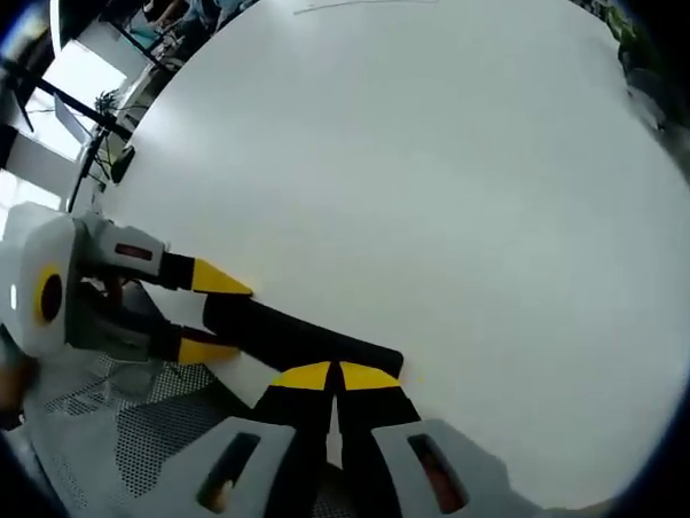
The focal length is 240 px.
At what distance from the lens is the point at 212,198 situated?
21.0cm

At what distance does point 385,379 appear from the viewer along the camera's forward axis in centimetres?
8.5

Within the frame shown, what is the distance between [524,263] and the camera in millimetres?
117

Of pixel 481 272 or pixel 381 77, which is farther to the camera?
pixel 381 77

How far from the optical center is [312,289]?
156mm

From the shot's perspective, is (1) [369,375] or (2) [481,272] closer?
(1) [369,375]

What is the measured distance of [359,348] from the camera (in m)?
0.13

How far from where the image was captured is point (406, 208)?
0.15 metres

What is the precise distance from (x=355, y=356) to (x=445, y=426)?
3.16 inches

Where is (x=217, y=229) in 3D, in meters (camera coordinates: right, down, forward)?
(-0.116, -0.026, 0.197)

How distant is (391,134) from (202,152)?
226mm

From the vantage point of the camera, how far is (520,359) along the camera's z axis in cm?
10.6

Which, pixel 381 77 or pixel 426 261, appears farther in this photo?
pixel 381 77

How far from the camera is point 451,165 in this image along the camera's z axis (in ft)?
0.47

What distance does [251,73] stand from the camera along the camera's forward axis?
0.26m

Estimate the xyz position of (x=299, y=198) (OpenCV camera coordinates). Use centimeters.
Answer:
(-3.4, -4.5, 17.5)

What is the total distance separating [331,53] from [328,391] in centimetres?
32.0

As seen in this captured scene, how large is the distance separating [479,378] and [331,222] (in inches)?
5.41

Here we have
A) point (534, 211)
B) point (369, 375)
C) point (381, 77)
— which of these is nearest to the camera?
point (369, 375)

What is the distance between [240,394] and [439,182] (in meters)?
0.21

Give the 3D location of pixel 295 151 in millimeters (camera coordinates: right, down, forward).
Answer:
(-41, -90, 187)

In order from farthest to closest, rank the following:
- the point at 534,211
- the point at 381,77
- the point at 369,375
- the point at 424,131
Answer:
1. the point at 381,77
2. the point at 424,131
3. the point at 534,211
4. the point at 369,375

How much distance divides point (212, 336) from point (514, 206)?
0.734 feet
